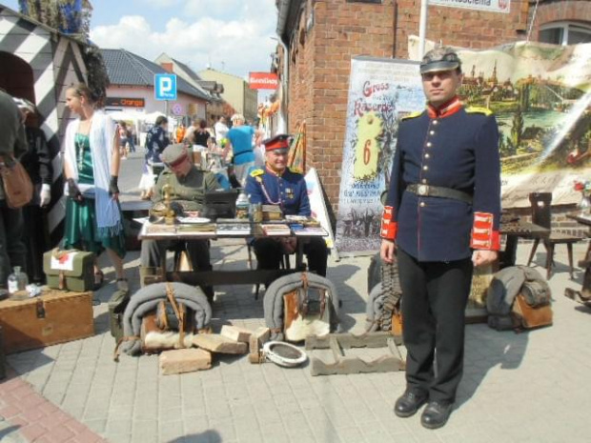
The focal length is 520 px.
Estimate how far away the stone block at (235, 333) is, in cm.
388.1
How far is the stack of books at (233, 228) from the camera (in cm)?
390.0
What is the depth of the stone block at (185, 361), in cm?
360.4
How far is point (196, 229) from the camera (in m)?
3.85
